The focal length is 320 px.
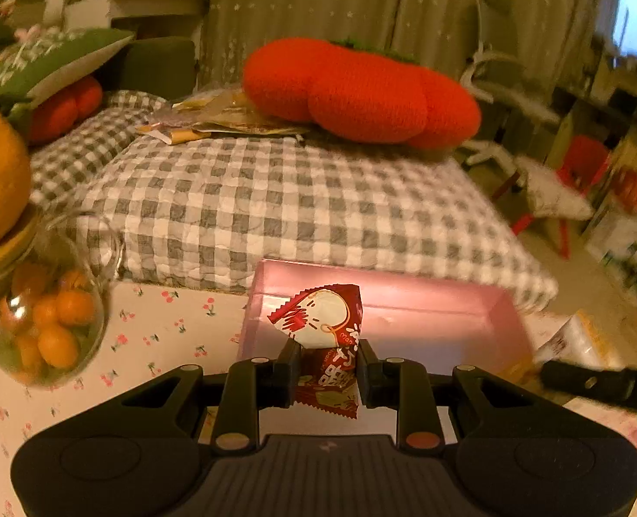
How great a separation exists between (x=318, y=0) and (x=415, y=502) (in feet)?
6.401

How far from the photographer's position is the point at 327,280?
29.1 centimetres

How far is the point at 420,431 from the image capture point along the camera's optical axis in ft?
0.200

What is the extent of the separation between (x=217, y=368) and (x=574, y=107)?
2.332 metres

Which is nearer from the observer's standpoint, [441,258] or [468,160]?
[441,258]

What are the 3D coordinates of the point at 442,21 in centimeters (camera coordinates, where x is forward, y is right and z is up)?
(135.9, 68.6, 135.5)

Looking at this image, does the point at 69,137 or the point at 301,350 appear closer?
the point at 301,350

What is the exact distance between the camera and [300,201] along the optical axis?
1.033 ft

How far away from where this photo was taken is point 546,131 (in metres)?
1.624

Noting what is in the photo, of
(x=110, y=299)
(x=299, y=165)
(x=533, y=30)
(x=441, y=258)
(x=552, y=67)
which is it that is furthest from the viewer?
(x=552, y=67)

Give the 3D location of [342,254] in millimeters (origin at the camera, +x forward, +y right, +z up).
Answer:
(303, 23, 4)

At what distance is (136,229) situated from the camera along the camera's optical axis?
0.888 feet

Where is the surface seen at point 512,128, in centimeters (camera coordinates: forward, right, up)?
(156.8, 115.2, 79.3)

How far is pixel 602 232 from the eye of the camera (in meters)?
1.133

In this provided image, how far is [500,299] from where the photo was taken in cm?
30.3

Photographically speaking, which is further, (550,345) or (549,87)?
(549,87)

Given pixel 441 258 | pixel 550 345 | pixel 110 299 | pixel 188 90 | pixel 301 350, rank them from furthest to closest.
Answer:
pixel 188 90 > pixel 441 258 > pixel 110 299 > pixel 550 345 > pixel 301 350

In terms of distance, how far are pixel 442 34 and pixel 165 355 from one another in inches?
77.99

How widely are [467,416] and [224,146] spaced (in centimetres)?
38.8

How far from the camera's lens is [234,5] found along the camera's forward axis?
4.471 ft

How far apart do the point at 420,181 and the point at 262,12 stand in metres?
1.697

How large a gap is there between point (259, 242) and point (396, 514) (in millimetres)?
270

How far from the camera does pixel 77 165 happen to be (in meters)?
0.369
